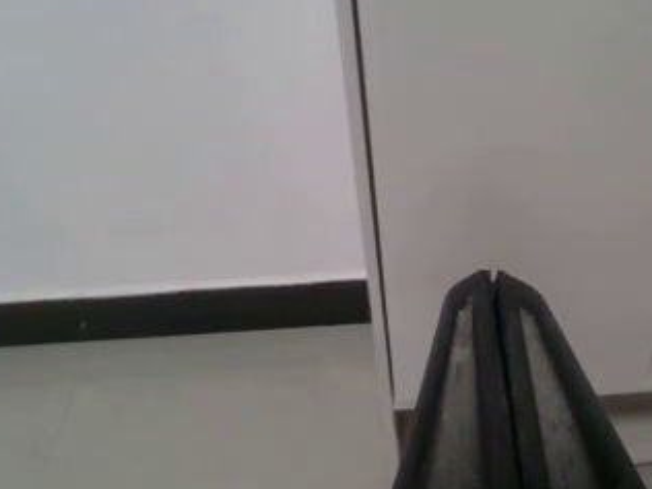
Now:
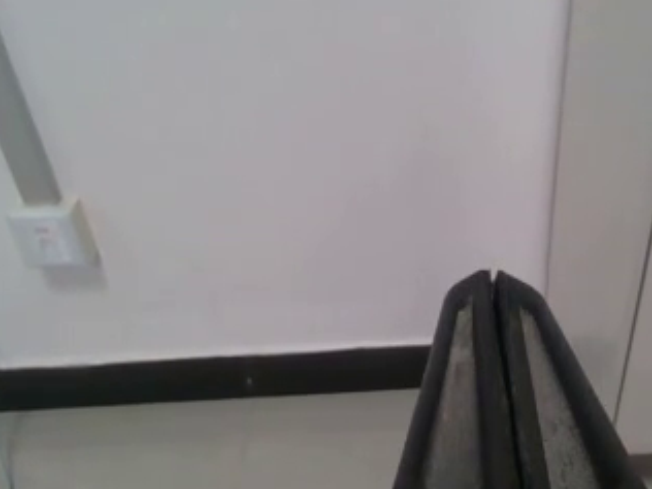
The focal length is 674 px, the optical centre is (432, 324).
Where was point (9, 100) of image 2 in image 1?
out of view
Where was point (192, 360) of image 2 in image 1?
[8, 304]
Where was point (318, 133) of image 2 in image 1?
[86, 61]
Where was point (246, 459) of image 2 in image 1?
[64, 405]
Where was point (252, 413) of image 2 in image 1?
[78, 358]
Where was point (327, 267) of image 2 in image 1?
[129, 206]
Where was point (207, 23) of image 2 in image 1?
out of view
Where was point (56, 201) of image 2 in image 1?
out of view
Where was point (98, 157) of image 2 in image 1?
out of view
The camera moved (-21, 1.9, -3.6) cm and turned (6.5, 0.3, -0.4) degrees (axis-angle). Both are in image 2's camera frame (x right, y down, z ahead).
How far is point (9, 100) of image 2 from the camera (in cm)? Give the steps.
Same point in image 1: out of view, so can't triangulate
Estimated depth: about 63.3 cm
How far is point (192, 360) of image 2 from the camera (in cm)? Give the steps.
Same point in image 1: (8, 304)
Lens distortion: small
Without the rotation = (8, 304) rotated by (-6.5, -0.3, 0.4) degrees = (2, 378)
Shift in x = 2 - 192 = -190 px
Pixels from centre = 2 - 432 = -430 px
Depth = (focal length * move right - pixels from centre * move ahead) / shift = (674 * (-21) - (-430) * (-3.6)) / (-190) = (-14154 - 1548) / (-190) = -15702 / (-190) = 82.6 cm
